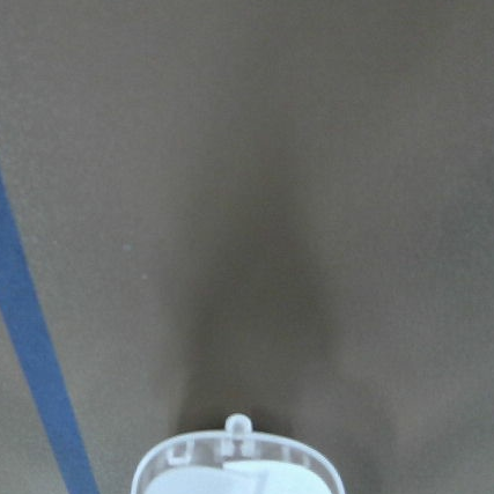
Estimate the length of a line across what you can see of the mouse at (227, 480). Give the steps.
True span ≈ 5.8 cm
Endpoints: (132, 480), (340, 480)
Span in pixels = 340 - 132 = 208 px
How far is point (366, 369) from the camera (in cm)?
13.8
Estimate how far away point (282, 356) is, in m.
0.139
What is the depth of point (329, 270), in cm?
12.1
